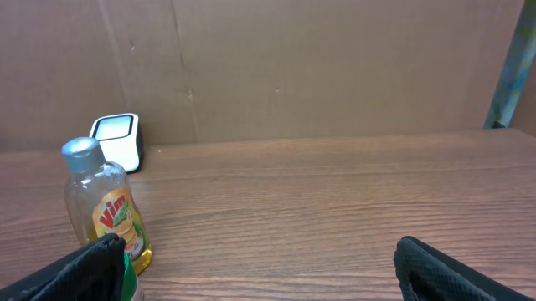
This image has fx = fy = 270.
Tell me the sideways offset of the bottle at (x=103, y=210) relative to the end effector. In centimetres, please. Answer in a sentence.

The left/right gap between the gripper fingers and the bottle at (x=103, y=210) measures 15.9 centimeters left.

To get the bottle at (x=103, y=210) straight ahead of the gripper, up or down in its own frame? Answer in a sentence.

To aim directly at the bottle at (x=103, y=210), the end effector must shift, in its own frame, down.

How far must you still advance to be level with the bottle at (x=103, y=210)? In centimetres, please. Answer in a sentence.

Depth-wise, along the approach, the bottle at (x=103, y=210) lies in front of the fingers by 14.2 centimeters.

